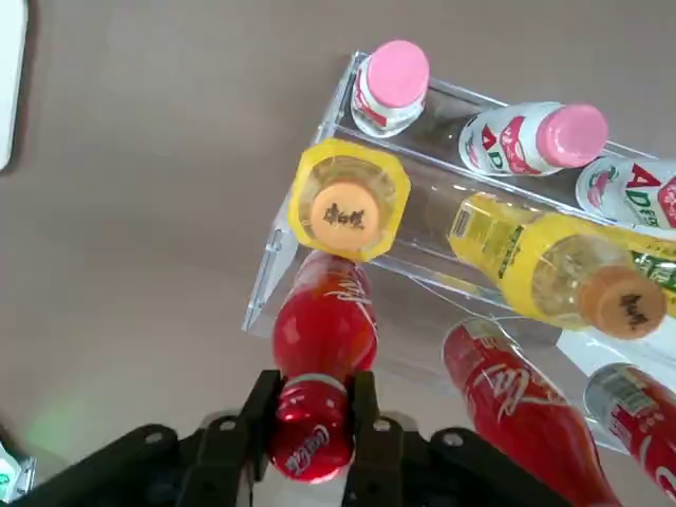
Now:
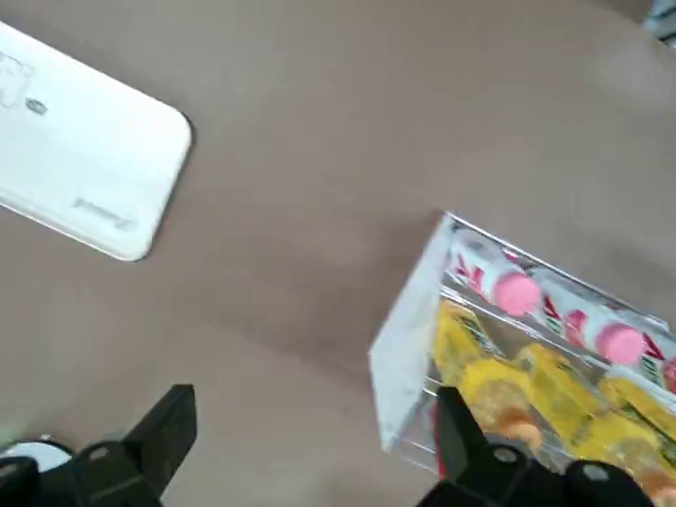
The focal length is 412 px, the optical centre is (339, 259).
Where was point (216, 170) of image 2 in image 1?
[70, 48]
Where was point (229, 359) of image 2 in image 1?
[132, 284]
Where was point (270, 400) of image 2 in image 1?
[188, 330]
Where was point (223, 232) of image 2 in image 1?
[94, 126]
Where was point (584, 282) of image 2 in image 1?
hidden
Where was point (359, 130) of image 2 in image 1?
out of view
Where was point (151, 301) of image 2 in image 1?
[32, 224]
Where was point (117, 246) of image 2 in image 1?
out of view
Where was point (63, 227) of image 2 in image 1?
out of view
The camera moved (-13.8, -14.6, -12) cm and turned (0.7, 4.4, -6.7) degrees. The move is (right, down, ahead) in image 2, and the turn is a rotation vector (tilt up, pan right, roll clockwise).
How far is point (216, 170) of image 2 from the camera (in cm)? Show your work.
Same point in image 1: (70, 48)
Lens distortion: small
With the camera's turn undone = (70, 48) rotated by (-0.7, -4.4, 6.7) degrees = (53, 10)
Shift in x = 53 − 216 = -163 px
Pixels from centre = 53 − 339 = -286 px
Depth = (focal length × move right − pixels from centre × move ahead) / shift = (412 × (-13.8) − (-286) × (-12)) / (-163) = (-5685.6 − 3432) / (-163) = -9117.6 / (-163) = 55.9 cm
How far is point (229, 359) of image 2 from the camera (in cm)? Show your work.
Same point in image 1: (132, 284)
Lens distortion: small
With the camera's turn undone = (132, 284) rotated by (-0.7, -4.4, 6.7) degrees = (89, 263)
Shift in x = 89 − 229 = -140 px
Pixels from centre = 89 − 339 = -250 px
Depth = (focal length × move right − pixels from centre × move ahead) / shift = (412 × (-13.8) − (-250) × (-12)) / (-140) = (-5685.6 − 3000) / (-140) = -8685.6 / (-140) = 62.0 cm
